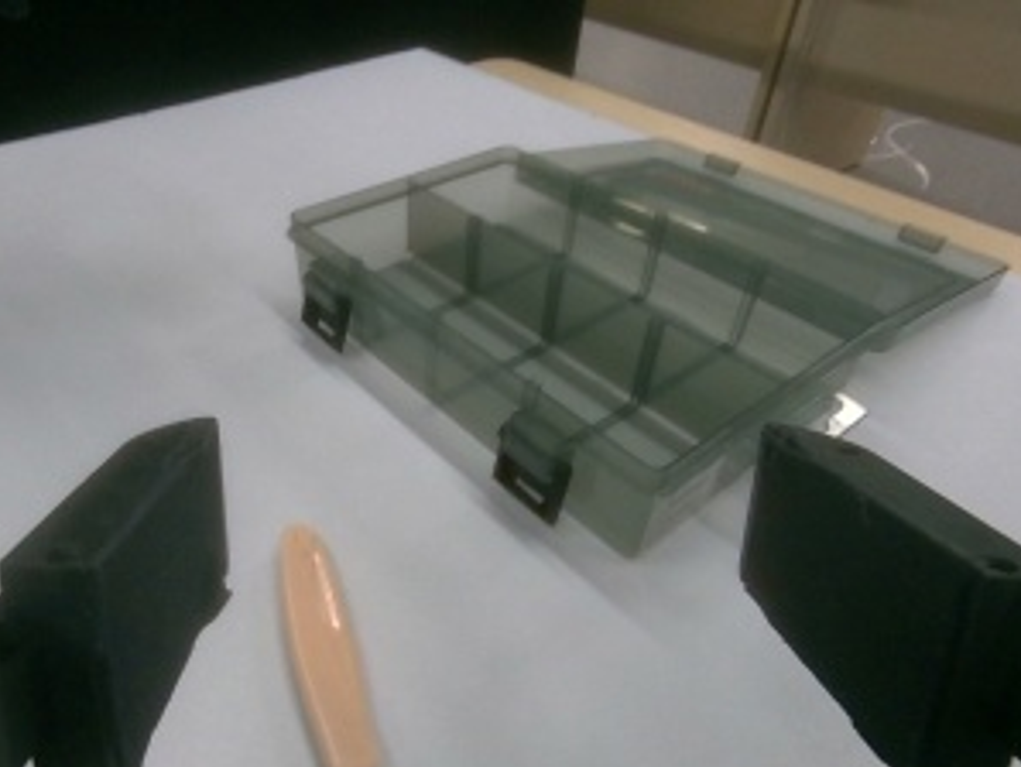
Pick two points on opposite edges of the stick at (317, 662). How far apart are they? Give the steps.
Physical size ≈ 1.8 cm
Edges: (292, 669), (358, 651)
Size in the image = sqrt((358 - 292)^2 + (669 - 651)^2) = 68 px
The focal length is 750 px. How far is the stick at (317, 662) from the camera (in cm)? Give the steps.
Depth = focal length * physical size / size in the image = 750 * 1.8 / 68 = 19.9 cm
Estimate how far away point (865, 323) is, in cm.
27.1
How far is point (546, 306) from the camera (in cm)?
30.2
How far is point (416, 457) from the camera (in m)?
0.266
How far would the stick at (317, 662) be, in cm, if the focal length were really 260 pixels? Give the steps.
Depth = focal length * physical size / size in the image = 260 * 1.8 / 68 = 6.9 cm
